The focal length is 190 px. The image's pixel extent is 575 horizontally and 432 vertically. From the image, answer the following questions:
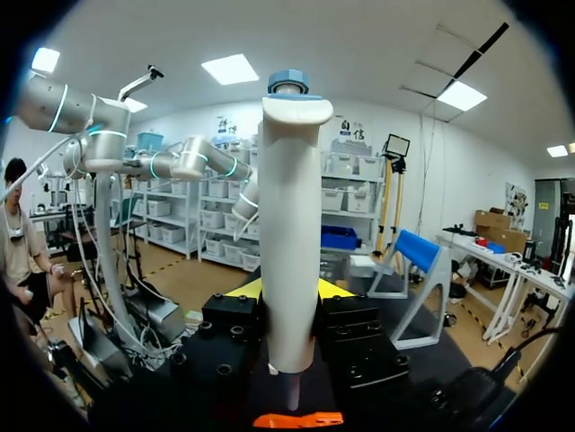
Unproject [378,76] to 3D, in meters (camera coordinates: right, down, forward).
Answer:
(1.056, -1.606, 1.701)

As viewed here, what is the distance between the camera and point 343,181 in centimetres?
245.2

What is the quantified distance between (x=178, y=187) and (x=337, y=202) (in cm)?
226.2

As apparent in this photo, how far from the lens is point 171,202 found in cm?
311.0

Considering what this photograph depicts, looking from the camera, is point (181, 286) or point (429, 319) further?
point (181, 286)

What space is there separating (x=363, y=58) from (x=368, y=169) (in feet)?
4.22

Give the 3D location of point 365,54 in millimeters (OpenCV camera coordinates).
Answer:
(760, -1597, 1351)

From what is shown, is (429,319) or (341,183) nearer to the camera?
(429,319)

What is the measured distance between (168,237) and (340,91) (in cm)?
350.7

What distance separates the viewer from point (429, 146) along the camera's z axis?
2278 millimetres

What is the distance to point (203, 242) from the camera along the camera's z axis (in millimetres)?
2730

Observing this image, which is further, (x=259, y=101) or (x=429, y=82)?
(x=259, y=101)

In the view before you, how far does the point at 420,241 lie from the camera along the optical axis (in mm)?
419

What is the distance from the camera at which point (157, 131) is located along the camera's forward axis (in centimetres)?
315.8

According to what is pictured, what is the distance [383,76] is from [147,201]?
13.409 ft

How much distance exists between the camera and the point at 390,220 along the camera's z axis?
7.983ft

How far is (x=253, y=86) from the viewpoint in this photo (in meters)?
2.34
